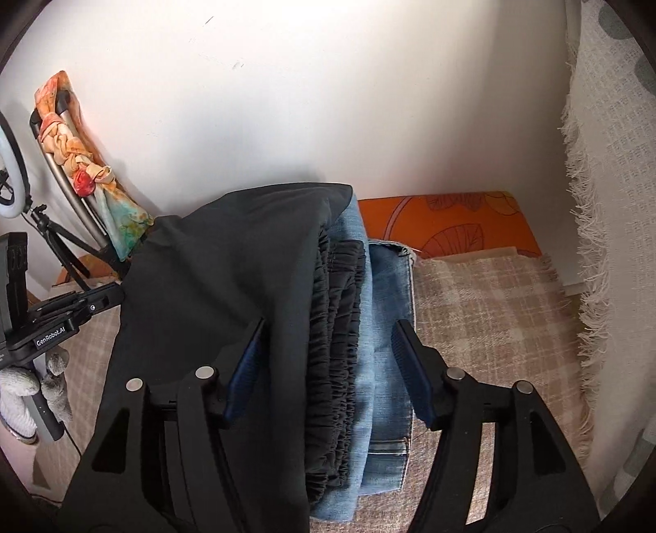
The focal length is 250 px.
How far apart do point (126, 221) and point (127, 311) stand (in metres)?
0.138

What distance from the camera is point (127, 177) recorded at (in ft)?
0.780

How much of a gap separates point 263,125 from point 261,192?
0.064m

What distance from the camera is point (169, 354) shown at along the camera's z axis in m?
0.136

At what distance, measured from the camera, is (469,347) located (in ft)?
0.525

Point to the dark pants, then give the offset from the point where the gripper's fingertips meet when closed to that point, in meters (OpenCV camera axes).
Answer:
[213,279], offset (-0.075, -0.025, 0.025)

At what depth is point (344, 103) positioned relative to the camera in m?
0.185

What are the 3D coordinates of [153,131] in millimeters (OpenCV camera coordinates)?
(-184, -136, 196)

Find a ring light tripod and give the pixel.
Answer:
(53,230)

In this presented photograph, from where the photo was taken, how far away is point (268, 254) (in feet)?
0.471

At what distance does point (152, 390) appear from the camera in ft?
0.200

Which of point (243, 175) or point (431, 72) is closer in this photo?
point (431, 72)

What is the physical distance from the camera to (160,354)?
0.138m

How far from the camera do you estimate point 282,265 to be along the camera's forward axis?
13.3 centimetres

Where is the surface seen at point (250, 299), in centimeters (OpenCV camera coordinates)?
(-4.3, 2.1, 13.6)

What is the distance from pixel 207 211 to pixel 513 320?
0.919 ft

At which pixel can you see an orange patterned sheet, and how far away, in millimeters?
(451, 222), 235 millimeters

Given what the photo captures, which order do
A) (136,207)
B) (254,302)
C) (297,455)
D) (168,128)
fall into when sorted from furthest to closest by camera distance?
(136,207) > (168,128) > (254,302) > (297,455)

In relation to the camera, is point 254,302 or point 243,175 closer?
point 254,302

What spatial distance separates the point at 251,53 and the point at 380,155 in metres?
0.150
